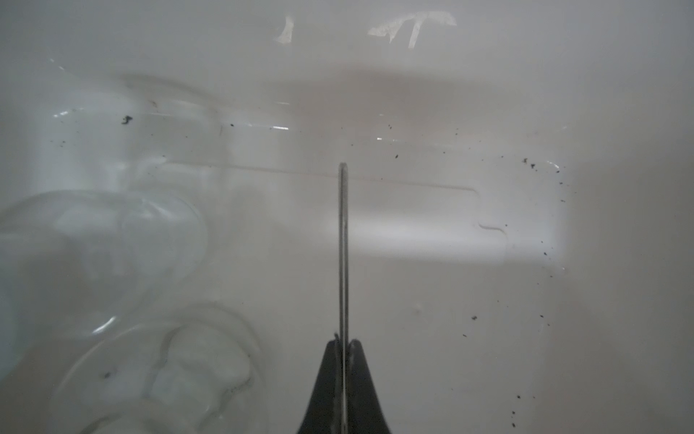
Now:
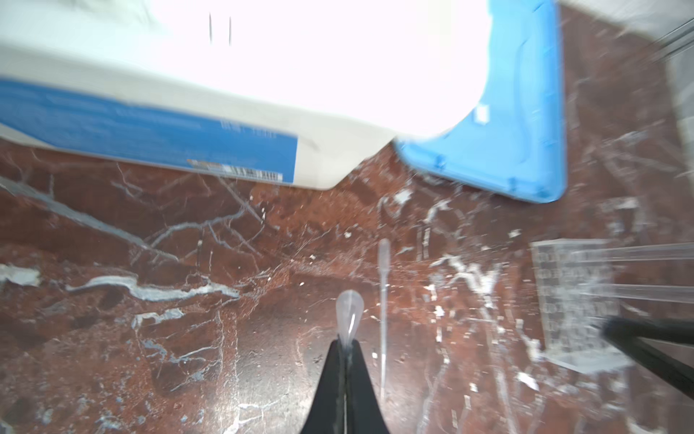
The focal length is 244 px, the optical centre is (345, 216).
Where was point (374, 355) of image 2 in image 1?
out of view
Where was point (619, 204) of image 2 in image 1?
out of view
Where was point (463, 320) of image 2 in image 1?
out of view
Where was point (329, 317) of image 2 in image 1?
out of view
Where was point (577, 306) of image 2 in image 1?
out of view
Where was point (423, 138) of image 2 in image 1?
moved
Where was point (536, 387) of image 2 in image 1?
out of view
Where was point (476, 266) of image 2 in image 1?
out of view
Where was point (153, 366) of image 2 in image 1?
out of view
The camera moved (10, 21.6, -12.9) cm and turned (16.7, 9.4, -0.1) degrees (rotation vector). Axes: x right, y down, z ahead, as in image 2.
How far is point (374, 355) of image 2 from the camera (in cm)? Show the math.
Match in image 1: out of view, so can't triangulate
Depth ~ 24.1 cm
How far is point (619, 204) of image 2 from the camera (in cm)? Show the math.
Match in image 1: out of view, so can't triangulate
Depth ~ 36.9 cm
